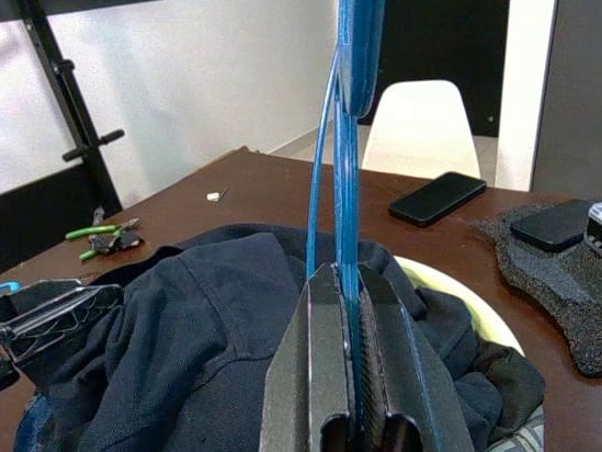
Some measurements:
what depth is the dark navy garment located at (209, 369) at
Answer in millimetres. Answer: 216
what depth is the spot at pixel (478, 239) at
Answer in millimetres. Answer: 570
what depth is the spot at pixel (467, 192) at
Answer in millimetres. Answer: 667
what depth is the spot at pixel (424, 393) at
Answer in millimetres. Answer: 70
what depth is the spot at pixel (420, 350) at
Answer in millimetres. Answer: 79
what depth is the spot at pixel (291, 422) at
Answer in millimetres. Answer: 68
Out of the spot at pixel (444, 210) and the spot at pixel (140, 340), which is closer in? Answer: spot at pixel (140, 340)
